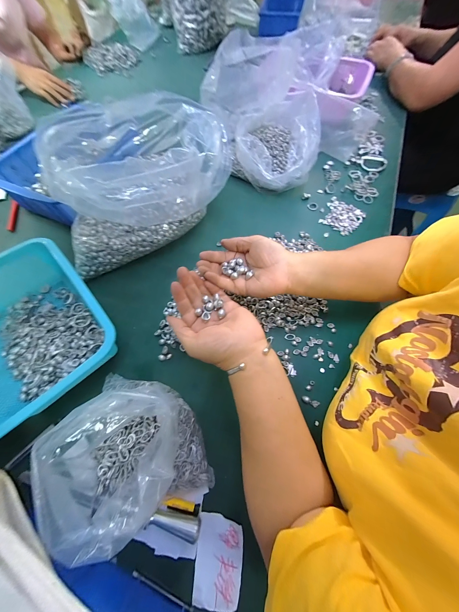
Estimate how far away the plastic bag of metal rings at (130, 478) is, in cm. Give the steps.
Edges: (35, 523), (194, 414)
True size ≈ 22.8 cm
Size in the image = √((194 - 35)² + (523 - 414)²) = 193 px
Focal length ≈ 200 px
Distance from the camera = focal length · true size / size in the image = 200 · 22.8 / 193 = 23.6 cm
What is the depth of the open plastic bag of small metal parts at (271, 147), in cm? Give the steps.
Edges: (287, 96), (287, 190)
True size ≈ 22.0 cm
Size in the image = 190 - 96 = 94 px
Distance from the camera = focal length · true size / size in the image = 200 · 22.0 / 94 = 46.8 cm
